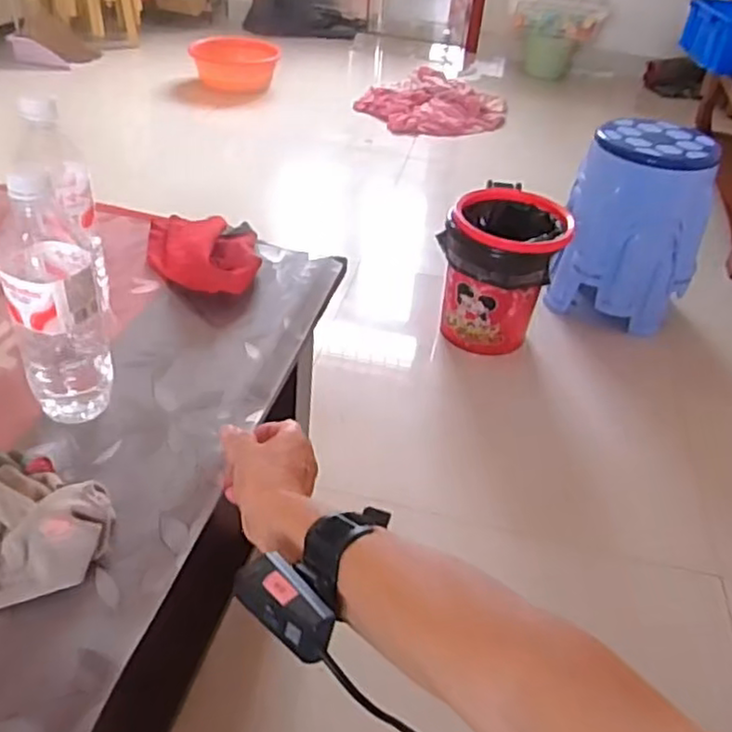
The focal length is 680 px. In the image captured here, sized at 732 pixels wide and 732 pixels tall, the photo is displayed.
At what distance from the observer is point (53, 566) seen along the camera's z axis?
1.584ft

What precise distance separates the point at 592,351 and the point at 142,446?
60.84 inches

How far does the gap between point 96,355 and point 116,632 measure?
258mm

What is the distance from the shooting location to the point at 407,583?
37.8 centimetres

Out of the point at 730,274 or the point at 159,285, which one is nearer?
the point at 159,285

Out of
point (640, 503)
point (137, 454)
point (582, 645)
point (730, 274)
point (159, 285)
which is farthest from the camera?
point (730, 274)

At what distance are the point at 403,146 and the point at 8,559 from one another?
256.8 cm

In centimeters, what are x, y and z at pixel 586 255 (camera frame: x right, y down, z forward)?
(54.5, -27.2, 168.0)

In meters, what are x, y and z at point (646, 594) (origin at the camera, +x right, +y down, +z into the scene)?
(0.438, 0.357, 1.064)

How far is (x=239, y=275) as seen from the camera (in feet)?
2.624

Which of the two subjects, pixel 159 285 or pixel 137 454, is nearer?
pixel 137 454

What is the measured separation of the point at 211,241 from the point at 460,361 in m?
0.895

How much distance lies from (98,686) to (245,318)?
42.9 centimetres

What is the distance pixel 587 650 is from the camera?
311 mm

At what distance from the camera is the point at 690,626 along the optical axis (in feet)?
3.350

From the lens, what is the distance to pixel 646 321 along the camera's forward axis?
1727 mm

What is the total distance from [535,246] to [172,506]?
41.99 inches

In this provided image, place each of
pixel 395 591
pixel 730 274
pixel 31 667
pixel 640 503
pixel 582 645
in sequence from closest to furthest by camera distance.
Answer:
pixel 582 645
pixel 395 591
pixel 31 667
pixel 640 503
pixel 730 274

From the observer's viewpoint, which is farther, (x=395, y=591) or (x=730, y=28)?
(x=730, y=28)

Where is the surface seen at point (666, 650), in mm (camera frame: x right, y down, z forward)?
(460, 436, 1042)

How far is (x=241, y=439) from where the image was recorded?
58.1cm

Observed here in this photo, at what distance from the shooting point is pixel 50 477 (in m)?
0.527

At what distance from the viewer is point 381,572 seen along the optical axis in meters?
0.395
